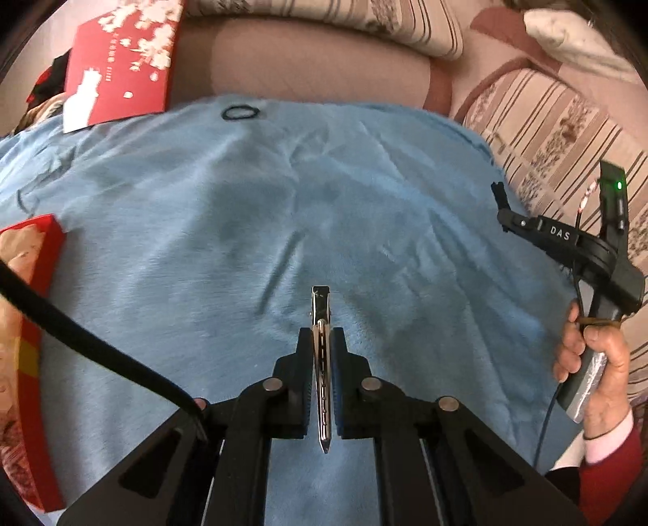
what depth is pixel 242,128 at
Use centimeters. 26.9 cm
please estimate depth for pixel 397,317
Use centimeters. 19.0 cm
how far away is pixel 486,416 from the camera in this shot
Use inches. 5.9 in
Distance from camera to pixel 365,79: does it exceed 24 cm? yep
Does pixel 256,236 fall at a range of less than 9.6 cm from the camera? nope
